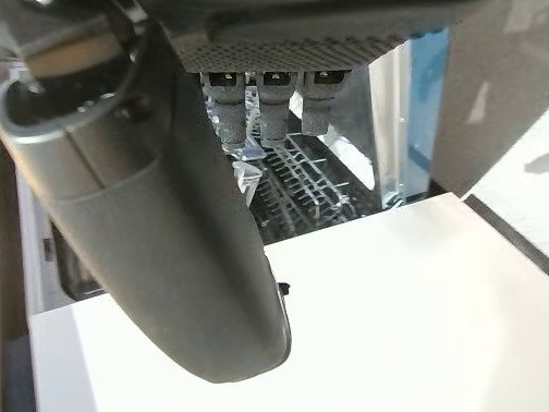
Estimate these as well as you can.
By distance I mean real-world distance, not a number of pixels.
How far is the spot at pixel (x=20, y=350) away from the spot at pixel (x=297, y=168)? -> About 49.3 cm.
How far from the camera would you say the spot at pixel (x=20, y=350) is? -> The depth is 26.0 cm.
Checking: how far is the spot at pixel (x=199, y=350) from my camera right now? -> The camera is 8.5 cm from the spot at pixel (x=199, y=350).
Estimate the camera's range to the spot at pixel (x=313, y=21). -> Roughly 6.8 cm.
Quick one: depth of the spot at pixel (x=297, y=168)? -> I'd estimate 63.6 cm.
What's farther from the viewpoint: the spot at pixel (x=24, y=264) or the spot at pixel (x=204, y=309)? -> The farther one is the spot at pixel (x=24, y=264).
